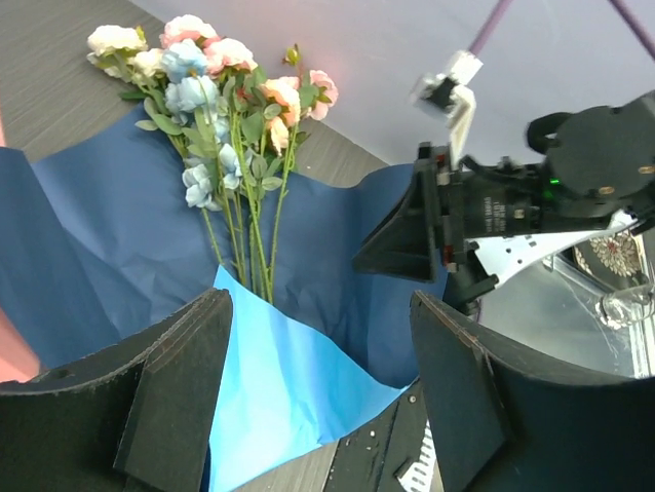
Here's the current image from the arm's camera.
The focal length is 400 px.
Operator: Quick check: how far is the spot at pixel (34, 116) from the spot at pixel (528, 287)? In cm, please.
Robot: 80.4
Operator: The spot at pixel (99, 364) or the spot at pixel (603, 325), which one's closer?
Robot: spot at pixel (99, 364)
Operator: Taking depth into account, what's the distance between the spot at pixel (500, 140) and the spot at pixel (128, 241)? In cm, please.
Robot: 60.1
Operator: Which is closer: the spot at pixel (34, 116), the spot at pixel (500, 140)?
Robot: spot at pixel (34, 116)
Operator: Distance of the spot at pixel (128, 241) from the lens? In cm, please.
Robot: 47.1
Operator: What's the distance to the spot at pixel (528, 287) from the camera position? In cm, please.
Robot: 72.6
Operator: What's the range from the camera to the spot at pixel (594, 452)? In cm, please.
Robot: 5.3
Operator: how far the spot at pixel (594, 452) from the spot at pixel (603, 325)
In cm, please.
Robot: 87.0
